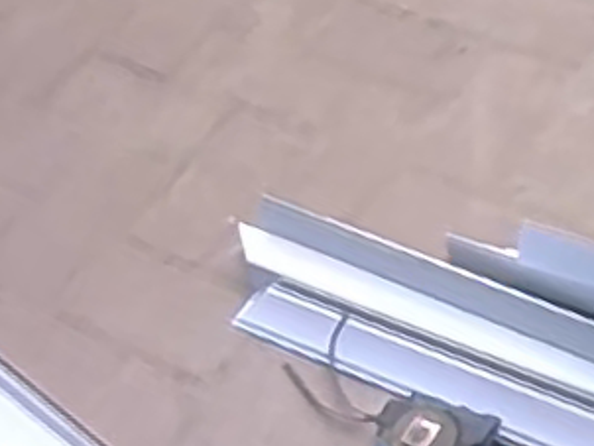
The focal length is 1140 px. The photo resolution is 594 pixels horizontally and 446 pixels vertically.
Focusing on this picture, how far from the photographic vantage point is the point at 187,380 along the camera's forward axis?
3.486 feet

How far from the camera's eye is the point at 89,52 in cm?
137.6

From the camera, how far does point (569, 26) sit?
1.226 metres

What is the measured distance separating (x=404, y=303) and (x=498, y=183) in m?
0.174

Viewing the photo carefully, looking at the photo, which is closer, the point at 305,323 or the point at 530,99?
the point at 305,323

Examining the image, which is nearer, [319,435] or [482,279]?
[319,435]

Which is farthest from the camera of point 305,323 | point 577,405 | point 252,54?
point 252,54

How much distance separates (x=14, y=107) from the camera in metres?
1.342

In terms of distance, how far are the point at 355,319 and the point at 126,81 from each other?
1.550 feet

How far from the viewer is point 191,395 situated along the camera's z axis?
1040 millimetres

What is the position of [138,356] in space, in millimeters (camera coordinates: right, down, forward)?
(-148, 126, 1093)

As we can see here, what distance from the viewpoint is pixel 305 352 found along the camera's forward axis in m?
1.022

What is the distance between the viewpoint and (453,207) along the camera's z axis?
3.642ft

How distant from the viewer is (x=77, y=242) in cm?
119.3

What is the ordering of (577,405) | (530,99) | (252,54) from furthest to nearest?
1. (252,54)
2. (530,99)
3. (577,405)

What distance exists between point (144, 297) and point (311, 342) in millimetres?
202

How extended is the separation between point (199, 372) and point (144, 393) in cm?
5.2

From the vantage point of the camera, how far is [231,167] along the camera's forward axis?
3.973 ft

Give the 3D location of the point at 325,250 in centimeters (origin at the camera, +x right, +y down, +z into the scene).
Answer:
(2.7, 2.6, 107.8)

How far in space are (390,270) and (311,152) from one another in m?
0.196

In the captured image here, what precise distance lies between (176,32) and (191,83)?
0.087m

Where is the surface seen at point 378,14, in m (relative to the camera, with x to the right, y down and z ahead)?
(0.095, -0.242, 1.319)

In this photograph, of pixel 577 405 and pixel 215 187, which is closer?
pixel 577 405
